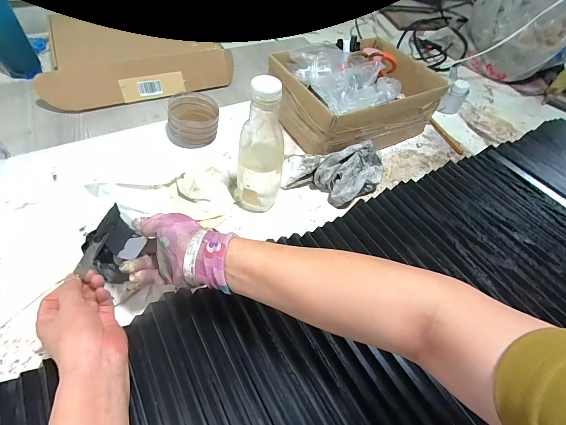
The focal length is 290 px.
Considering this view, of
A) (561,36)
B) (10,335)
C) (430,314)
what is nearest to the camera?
(430,314)

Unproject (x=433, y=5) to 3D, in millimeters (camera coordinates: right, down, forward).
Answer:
(614, -841, 1194)

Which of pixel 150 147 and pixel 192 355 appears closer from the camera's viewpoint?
pixel 192 355

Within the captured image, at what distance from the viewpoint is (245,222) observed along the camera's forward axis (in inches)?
20.39

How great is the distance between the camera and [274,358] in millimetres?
347

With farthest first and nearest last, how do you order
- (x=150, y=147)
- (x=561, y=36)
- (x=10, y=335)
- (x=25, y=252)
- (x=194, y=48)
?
(x=561, y=36) → (x=194, y=48) → (x=150, y=147) → (x=25, y=252) → (x=10, y=335)

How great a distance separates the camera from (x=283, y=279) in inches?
10.43

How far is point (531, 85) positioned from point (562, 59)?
0.172 m

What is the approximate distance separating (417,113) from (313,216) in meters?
0.351

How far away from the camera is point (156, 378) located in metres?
0.324

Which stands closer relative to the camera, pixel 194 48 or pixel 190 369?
pixel 190 369

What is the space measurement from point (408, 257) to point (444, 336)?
0.851ft

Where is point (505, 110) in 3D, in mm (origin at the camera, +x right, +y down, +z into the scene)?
(674, -310, 892)

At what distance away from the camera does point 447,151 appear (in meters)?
0.706

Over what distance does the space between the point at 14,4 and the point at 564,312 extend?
124.6 centimetres

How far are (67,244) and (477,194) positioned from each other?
2.338 feet

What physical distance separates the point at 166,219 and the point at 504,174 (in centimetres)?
64.7

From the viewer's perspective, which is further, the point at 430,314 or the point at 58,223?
the point at 58,223

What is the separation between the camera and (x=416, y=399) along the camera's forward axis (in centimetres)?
34.0

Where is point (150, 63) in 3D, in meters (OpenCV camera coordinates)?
(-0.313, -0.352, 0.693)

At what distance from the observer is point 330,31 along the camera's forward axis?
42.13 inches

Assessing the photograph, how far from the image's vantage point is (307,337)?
0.364 metres

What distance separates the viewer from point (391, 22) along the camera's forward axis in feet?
3.564
